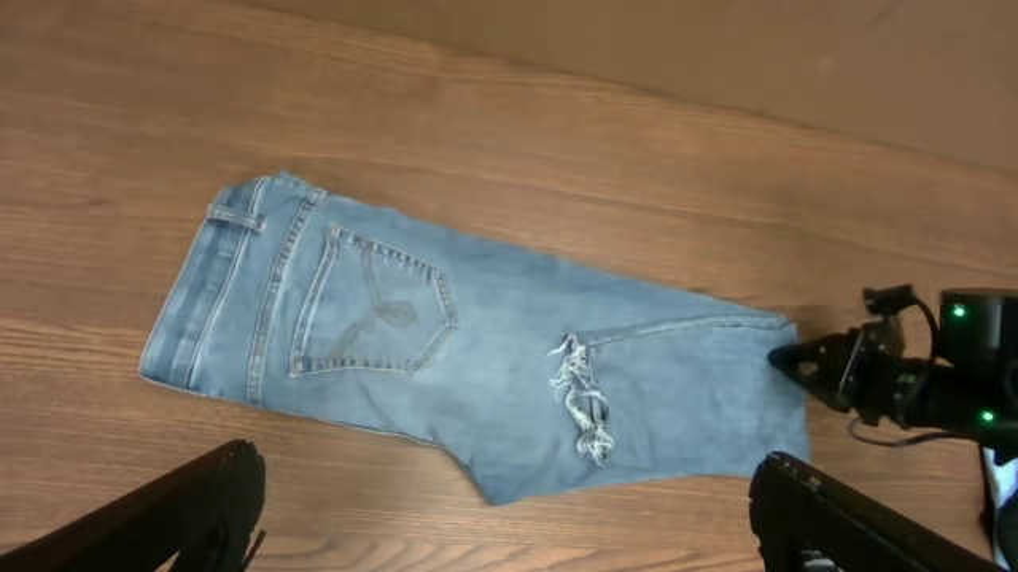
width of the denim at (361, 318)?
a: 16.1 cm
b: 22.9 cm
b
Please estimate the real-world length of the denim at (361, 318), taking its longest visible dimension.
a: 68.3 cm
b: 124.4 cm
a
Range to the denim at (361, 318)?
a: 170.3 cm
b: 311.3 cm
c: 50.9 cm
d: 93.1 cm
c
